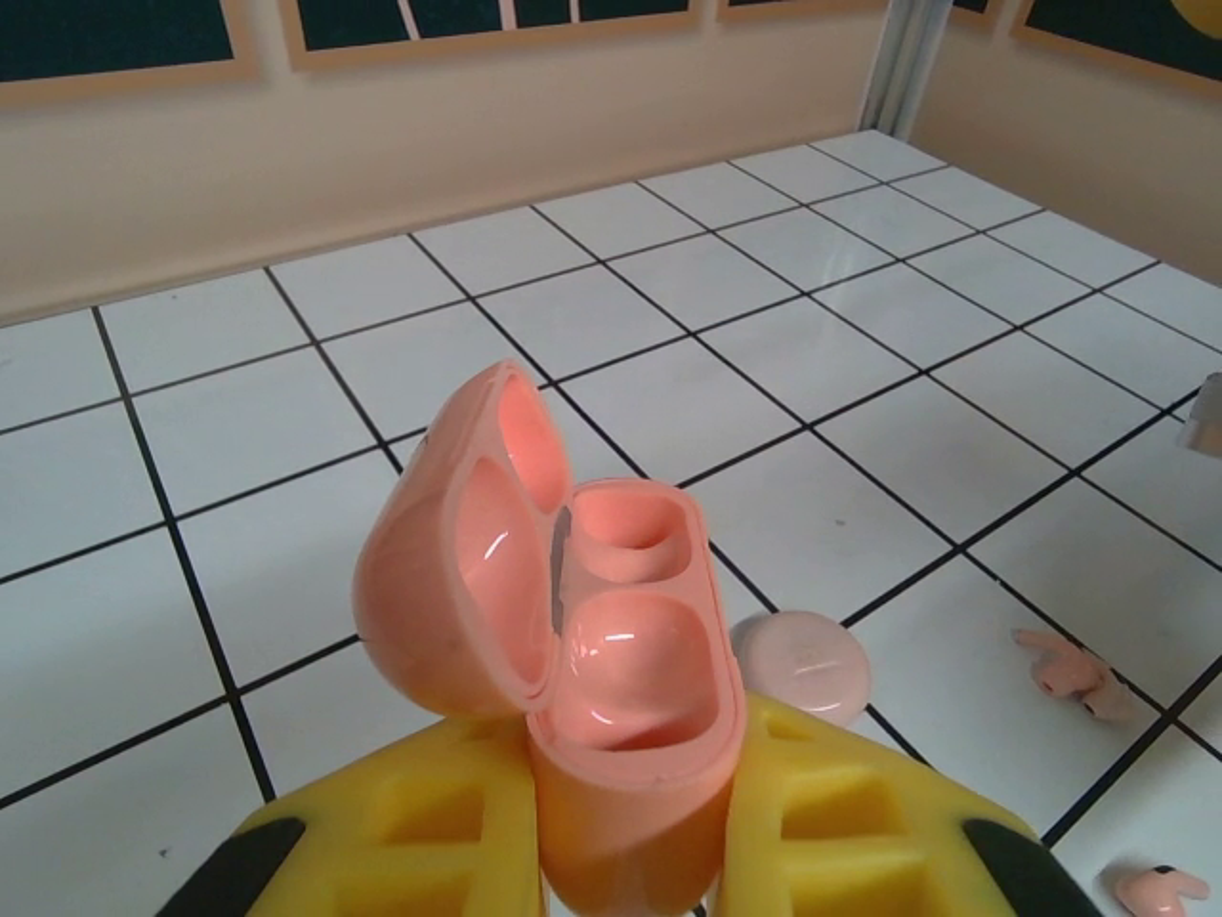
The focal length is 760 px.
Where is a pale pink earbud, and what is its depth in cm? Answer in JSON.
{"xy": [1066, 669], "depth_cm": 29.8}
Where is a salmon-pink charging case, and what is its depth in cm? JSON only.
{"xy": [608, 650], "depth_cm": 7.9}
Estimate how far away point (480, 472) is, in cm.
7.3
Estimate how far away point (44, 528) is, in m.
0.33
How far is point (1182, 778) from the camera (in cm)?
27.6
